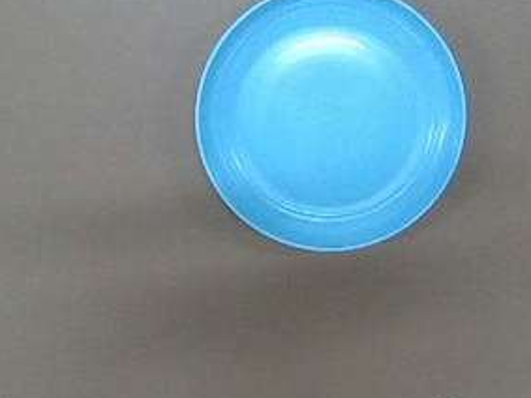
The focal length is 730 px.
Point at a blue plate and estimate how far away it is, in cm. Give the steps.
Location: (333, 119)
Edges: (196, 116), (468, 116)
Span in pixels = 468 - 196 = 272 px
Physical span ≈ 19.8 cm
Distance = focal length * physical span / span in pixels = 730 * 19.8 / 272 = 53.1 cm
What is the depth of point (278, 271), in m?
0.569
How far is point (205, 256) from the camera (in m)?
0.568
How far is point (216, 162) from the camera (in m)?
0.537
